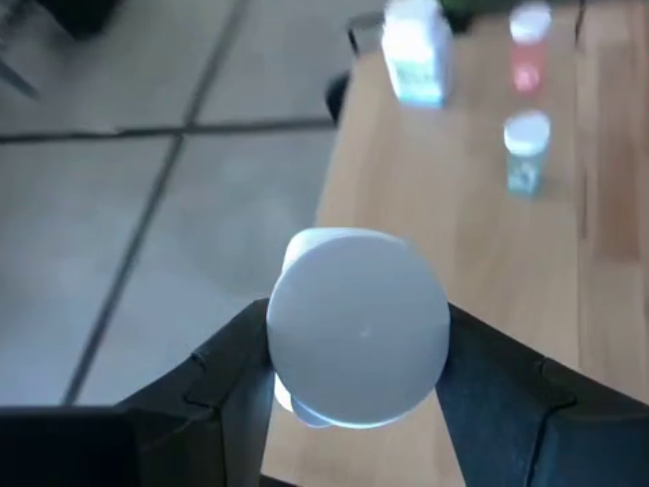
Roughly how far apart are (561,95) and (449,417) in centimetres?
33.3

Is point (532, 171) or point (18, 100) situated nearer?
point (532, 171)

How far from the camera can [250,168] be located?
1.742 m

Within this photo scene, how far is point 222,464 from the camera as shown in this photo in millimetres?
60

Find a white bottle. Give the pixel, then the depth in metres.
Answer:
(358, 325), 0.084 metres

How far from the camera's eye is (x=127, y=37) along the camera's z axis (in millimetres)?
2537

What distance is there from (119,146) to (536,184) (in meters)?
2.172

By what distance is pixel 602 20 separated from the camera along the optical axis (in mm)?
538

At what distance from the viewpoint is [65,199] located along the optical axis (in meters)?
2.068

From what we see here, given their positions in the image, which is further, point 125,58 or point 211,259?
point 125,58

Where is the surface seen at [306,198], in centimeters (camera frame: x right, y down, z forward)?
(-6.7, -16.2, 158.2)

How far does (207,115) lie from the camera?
1978mm

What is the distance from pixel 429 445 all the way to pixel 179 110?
2.099 m

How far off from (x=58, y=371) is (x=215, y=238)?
2.544 feet

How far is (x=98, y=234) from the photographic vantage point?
1.880 metres

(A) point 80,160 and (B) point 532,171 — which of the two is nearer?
(B) point 532,171

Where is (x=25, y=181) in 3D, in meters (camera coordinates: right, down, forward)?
(-1.561, -0.320, 2.246)

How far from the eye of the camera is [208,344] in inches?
3.11
